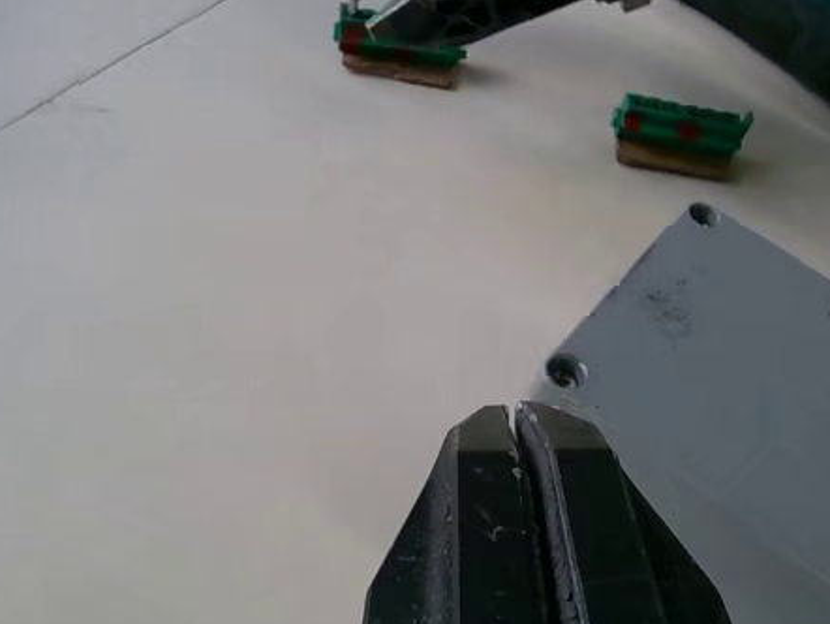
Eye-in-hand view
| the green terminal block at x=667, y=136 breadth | 2 cm |
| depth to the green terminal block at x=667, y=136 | 26 cm |
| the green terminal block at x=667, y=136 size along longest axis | 5 cm |
